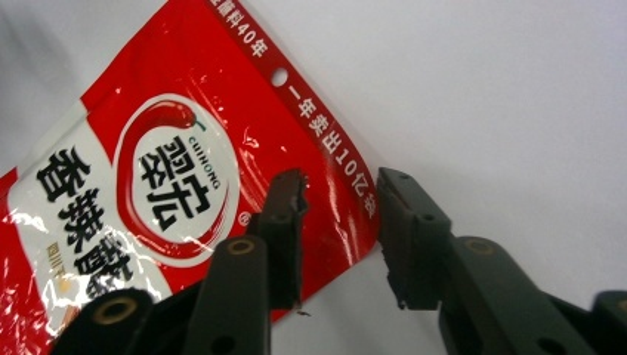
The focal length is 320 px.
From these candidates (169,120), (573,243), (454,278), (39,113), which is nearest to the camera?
(454,278)

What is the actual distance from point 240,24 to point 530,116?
0.12 meters

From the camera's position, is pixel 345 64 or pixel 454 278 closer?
pixel 454 278

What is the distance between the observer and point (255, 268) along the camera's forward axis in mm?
63

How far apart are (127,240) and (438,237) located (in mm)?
137

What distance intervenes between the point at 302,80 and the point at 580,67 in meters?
0.10

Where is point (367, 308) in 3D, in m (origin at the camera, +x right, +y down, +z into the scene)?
(0.020, 0.047, 0.116)

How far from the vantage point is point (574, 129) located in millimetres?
102

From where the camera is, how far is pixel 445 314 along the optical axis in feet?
0.23

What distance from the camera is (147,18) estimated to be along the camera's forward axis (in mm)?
174

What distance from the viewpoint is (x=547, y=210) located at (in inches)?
4.00

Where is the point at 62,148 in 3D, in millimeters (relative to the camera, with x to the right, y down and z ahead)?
(-133, -15, 170)

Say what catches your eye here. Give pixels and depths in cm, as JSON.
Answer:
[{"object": "pouch", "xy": [184, 169], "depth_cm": 14.3}]

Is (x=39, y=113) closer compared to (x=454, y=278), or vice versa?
(x=454, y=278)

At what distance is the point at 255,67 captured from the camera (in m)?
0.14

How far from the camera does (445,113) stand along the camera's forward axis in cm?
11.6

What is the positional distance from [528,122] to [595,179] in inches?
1.02

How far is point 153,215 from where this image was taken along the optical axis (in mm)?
144
